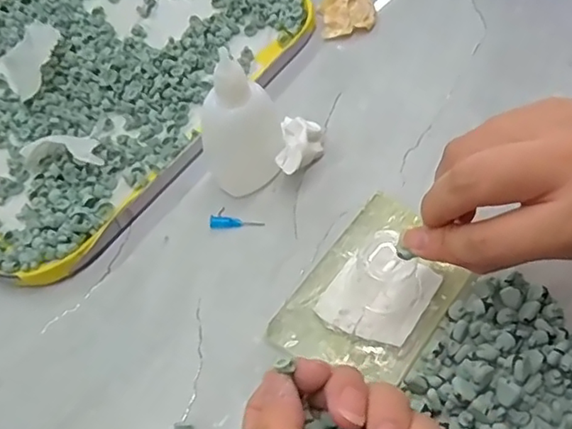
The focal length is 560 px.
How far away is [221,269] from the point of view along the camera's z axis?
1.011ft

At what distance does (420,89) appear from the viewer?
14.48 inches

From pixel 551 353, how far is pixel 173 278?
0.194m

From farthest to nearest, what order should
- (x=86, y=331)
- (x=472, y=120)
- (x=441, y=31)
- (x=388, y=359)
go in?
(x=441, y=31)
(x=472, y=120)
(x=86, y=331)
(x=388, y=359)

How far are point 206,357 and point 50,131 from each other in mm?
173

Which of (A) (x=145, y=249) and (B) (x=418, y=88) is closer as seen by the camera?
(A) (x=145, y=249)

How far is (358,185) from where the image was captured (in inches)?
12.89

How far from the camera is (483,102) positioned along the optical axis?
0.358 m

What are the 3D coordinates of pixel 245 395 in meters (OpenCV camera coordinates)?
(-0.020, 0.088, 0.271)

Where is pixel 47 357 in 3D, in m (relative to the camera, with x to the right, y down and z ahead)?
(-0.121, 0.074, 0.291)

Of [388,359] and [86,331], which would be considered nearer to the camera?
[388,359]

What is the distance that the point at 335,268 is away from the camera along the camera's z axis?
0.298 m

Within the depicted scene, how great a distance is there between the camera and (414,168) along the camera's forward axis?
329 millimetres

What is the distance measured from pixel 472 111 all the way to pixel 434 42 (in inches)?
2.54

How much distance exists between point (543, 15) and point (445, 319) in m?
0.243

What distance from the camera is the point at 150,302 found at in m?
0.301

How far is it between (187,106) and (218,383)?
0.177 metres

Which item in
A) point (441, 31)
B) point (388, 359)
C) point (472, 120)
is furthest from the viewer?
point (441, 31)

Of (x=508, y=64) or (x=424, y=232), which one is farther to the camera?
(x=508, y=64)

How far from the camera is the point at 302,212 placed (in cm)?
32.3

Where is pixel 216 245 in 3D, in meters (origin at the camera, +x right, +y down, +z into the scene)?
(-0.038, 0.018, 0.315)

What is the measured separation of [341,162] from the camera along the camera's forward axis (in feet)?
1.111

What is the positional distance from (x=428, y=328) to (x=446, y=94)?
0.163 m
